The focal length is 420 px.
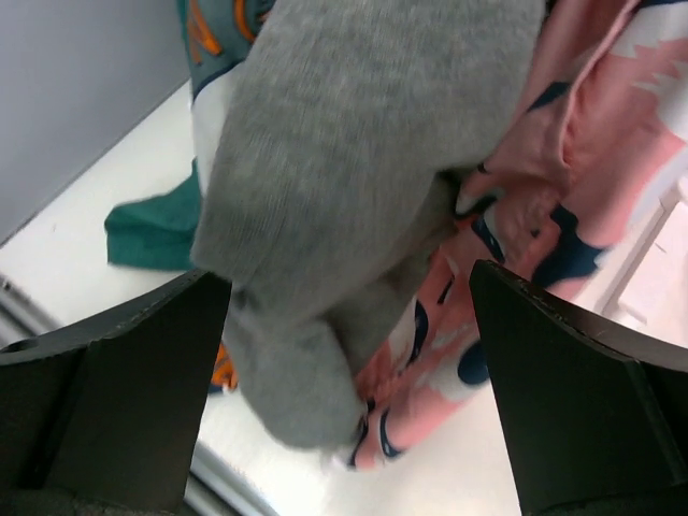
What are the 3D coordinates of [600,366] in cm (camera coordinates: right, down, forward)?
(4.5, 2.1, 7.5)

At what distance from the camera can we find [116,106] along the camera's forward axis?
0.492m

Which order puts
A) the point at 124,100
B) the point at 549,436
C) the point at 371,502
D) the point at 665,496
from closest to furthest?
the point at 665,496, the point at 549,436, the point at 371,502, the point at 124,100

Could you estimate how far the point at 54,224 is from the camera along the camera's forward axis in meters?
0.469

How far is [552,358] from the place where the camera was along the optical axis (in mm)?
93

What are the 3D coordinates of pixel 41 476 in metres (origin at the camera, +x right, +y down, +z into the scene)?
(-0.045, 0.033, 0.061)

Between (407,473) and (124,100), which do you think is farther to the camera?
(124,100)

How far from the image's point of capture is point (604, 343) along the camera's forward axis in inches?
3.12

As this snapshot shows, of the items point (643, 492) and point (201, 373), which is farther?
point (201, 373)

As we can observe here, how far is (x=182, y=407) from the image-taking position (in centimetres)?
11.0

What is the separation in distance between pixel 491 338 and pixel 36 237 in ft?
1.688

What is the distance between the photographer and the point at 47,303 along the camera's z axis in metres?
0.426

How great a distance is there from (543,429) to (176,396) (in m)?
0.089

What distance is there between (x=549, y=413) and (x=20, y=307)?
501mm

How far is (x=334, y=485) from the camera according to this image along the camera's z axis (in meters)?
0.349

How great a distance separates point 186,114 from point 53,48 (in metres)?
0.161

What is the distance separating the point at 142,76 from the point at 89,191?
5.89 inches

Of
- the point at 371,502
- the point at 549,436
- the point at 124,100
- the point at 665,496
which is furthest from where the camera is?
the point at 124,100

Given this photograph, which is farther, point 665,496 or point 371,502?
point 371,502

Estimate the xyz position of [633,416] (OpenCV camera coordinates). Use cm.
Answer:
(4.5, 2.6, 6.6)

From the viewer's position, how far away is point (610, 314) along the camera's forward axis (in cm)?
41.1

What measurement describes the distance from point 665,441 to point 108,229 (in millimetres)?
499

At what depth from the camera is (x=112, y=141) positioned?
20.01 inches
